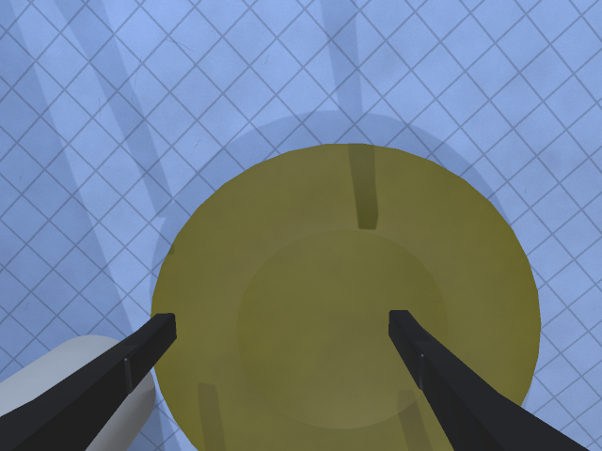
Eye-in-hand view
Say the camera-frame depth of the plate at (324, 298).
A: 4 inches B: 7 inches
B
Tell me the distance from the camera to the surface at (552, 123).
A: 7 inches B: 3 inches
A
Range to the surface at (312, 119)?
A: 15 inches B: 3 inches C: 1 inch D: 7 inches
D
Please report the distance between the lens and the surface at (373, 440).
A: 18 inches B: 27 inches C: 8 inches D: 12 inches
C
